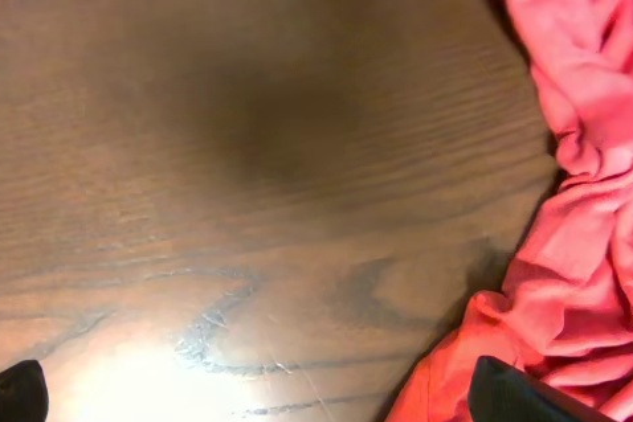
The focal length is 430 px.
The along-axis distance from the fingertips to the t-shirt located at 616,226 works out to 15.1 centimeters.
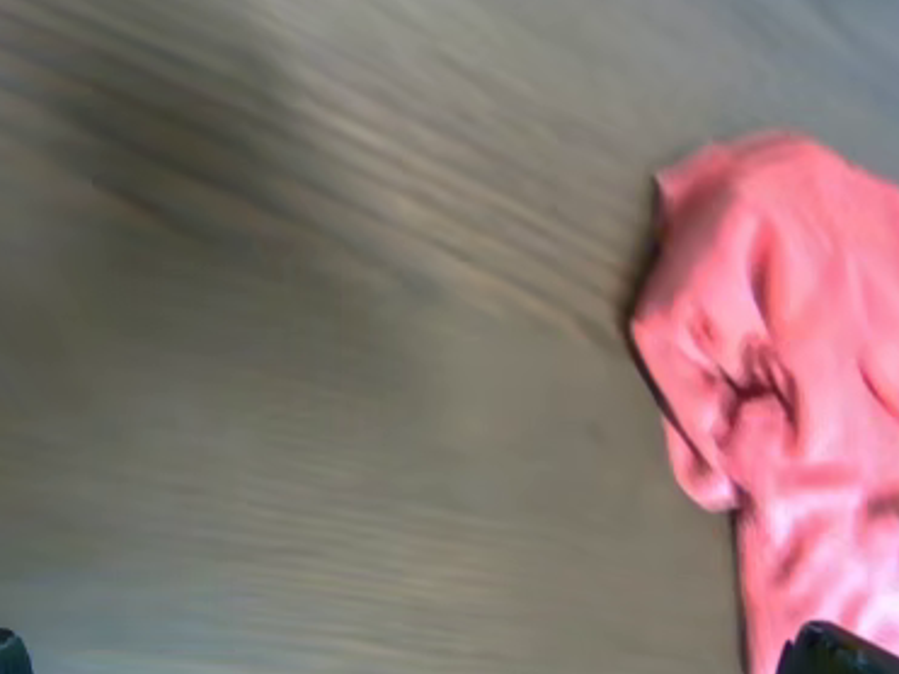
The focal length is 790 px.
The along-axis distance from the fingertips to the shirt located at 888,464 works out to 25.6 centimeters.
